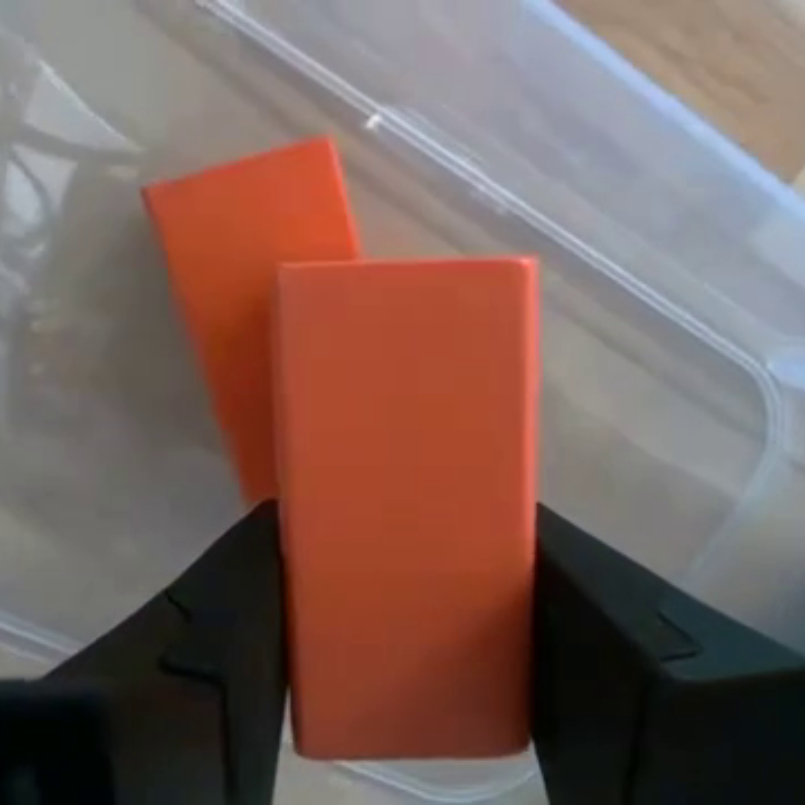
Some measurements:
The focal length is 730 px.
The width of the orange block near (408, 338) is 3cm.
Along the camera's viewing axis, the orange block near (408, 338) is 8cm out.
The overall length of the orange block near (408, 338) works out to 6cm.
